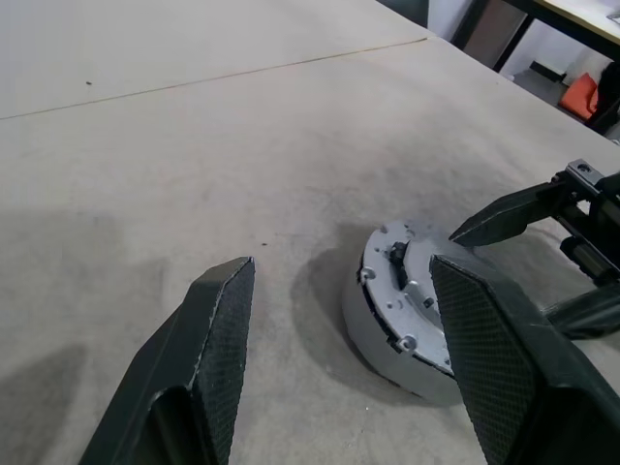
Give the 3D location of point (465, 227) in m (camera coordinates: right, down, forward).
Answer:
(0.070, -0.003, 0.173)

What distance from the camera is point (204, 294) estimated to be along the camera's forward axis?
0.077 meters

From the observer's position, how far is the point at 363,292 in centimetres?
12.3

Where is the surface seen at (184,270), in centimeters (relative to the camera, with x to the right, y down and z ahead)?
(-4.3, 1.3, 13.1)

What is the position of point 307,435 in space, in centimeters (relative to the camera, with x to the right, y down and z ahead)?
(-0.1, 5.8, 10.8)

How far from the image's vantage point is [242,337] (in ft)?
0.363

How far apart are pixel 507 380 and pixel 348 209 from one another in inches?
5.23

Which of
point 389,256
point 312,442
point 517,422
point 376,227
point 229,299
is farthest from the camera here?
point 376,227

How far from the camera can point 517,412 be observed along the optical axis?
62mm

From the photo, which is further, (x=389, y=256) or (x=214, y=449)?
(x=389, y=256)

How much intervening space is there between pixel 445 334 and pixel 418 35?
44.4cm

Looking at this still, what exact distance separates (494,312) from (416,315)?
0.044 metres

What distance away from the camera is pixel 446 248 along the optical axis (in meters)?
0.162

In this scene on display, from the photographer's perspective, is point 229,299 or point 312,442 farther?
point 312,442

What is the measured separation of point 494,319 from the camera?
0.069 metres

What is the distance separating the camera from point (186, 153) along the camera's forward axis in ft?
0.588

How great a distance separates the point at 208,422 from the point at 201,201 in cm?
11.4

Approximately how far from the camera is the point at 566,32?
3.507 feet

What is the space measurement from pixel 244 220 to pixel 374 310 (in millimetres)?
73

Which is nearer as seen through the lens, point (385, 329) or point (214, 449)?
point (214, 449)

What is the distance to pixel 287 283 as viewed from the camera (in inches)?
5.70

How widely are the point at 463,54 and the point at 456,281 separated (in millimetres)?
451

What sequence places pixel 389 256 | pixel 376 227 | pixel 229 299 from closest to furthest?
pixel 229 299 < pixel 389 256 < pixel 376 227
